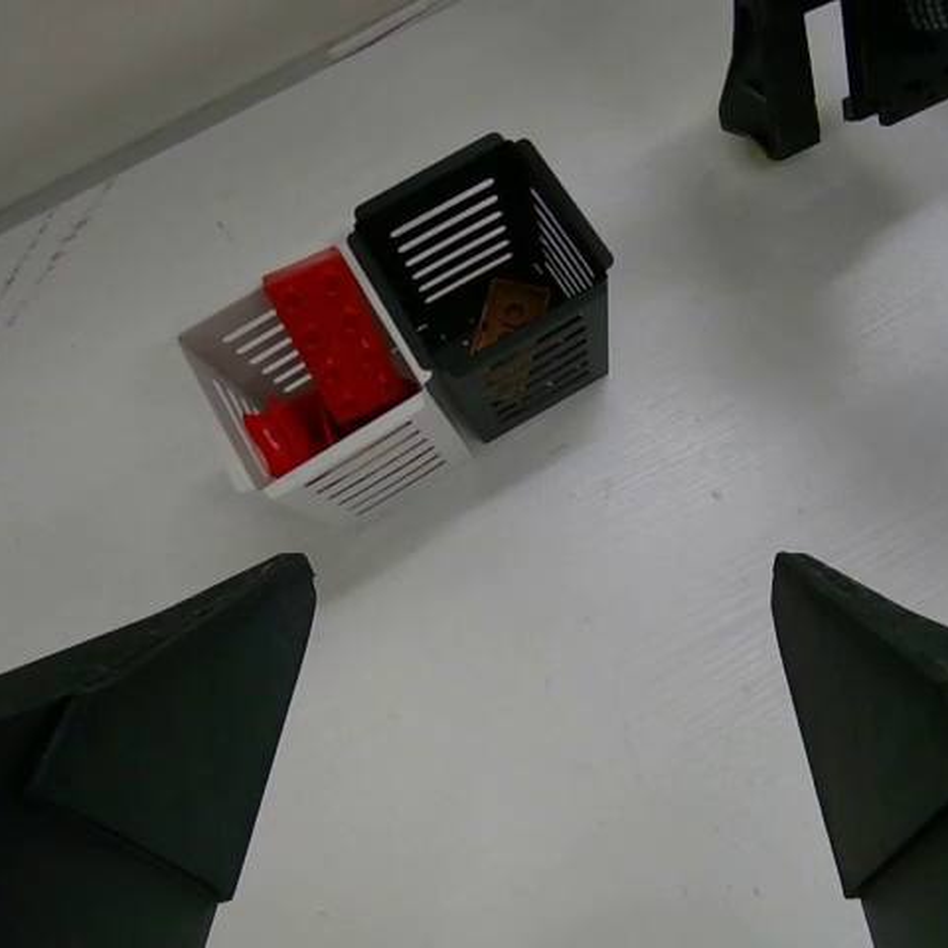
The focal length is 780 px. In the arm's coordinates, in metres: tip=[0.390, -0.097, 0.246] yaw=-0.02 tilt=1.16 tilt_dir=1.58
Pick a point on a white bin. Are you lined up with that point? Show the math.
White bin: at (241, 356)
Spot straight below the gripper: (589, 646)
Error right in the image ≈ -0.146 m
Error up in the image ≈ 0.120 m
Image right, in the arm's axes = (cos(yaw), sin(yaw)) = (cos(-0.02), sin(-0.02)) = (1.000, -0.020)
Image up, in the arm's axes = (-sin(yaw), cos(yaw)) = (0.020, 1.000)
Move = error right * image right + error up * image up = -0.146 * (1.000, -0.020) + 0.120 * (0.020, 1.000) = (-0.144, 0.123) m
New position = tip + move = (0.390, -0.097) + (-0.144, 0.123) = (0.246, 0.026) m
Distance to move = sqrt((-0.144)^2 + 0.123^2) = 0.189 m
Lined up (within 0.02 m)? 0.189 >= 0.02, so no
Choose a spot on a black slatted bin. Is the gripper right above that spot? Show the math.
Black slatted bin: at (484, 218)
Spot straight below the gripper: (589, 646)
Error right in the image ≈ -0.042 m
Error up in the image ≈ 0.188 m
Image right, in the arm's axes = (cos(yaw), sin(yaw)) = (cos(-0.02), sin(-0.02)) = (1.000, -0.020)
Image up, in the arm's axes = (-sin(yaw), cos(yaw)) = (0.020, 1.000)
Move = error right * image right + error up * image up = -0.042 * (1.000, -0.020) + 0.188 * (0.020, 1.000) = (-0.038, 0.189) m
New position = tip + move = (0.390, -0.097) + (-0.038, 0.189) = (0.352, 0.092) m
Distance to move = sqrt((-0.038)^2 + 0.189^2) = 0.193 m
Lined up (within 0.02 m)? 0.193 >= 0.02, so no
